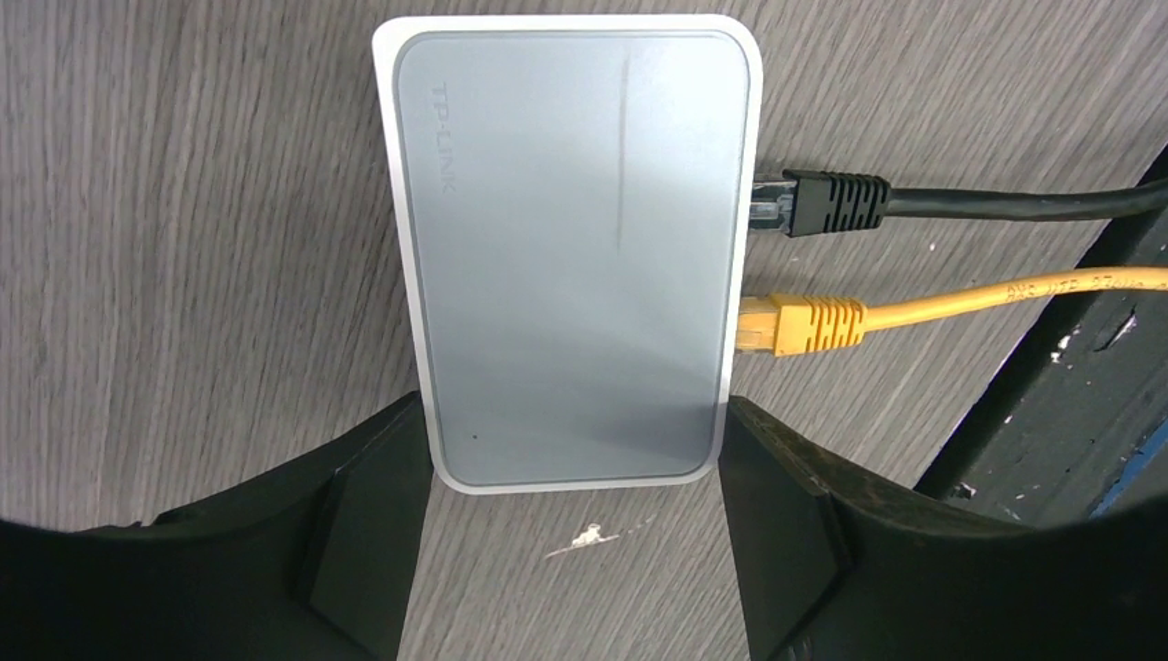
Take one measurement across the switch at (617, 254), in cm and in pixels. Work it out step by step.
Physical span ≈ 6.9 cm
Opposite edges: (402, 256), (745, 253)
Span in pixels = sqrt((745 - 402)^2 + (256 - 253)^2) = 343 px
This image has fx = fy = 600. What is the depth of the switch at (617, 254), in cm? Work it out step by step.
Distance = focal length * physical span / span in pixels = 600 * 6.9 / 343 = 12.1 cm
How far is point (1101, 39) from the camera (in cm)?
14.1
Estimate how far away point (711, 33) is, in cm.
10.5
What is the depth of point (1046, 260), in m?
0.17
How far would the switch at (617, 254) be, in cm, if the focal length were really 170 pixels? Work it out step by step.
Distance = focal length * physical span / span in pixels = 170 * 6.9 / 343 = 3.4 cm
